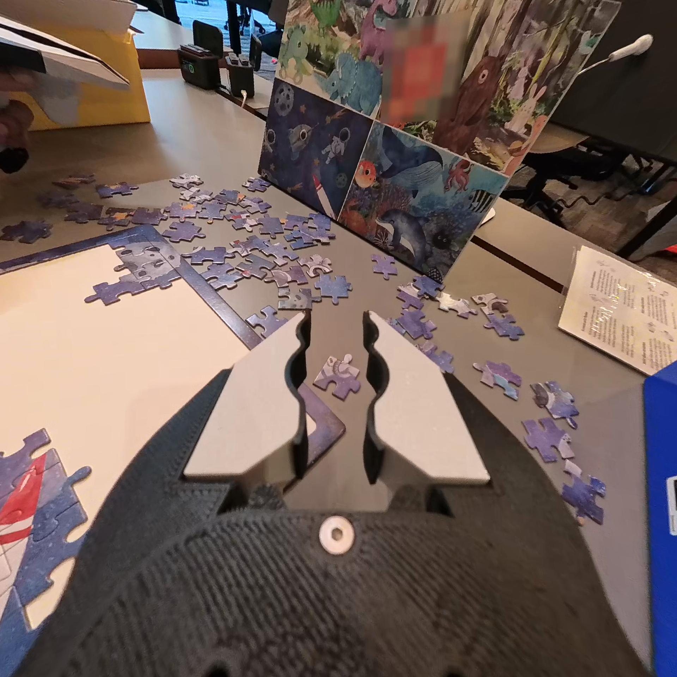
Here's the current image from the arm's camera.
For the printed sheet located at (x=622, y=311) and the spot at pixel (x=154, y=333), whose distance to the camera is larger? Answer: printed sheet located at (x=622, y=311)
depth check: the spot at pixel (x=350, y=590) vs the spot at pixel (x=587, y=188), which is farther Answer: spot at pixel (x=587, y=188)
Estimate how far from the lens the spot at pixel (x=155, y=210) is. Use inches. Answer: 12.6
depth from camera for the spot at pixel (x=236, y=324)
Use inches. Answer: 9.5
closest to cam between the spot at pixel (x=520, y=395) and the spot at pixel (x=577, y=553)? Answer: spot at pixel (x=577, y=553)
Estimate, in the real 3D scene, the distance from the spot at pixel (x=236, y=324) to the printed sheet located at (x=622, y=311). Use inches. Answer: 16.9
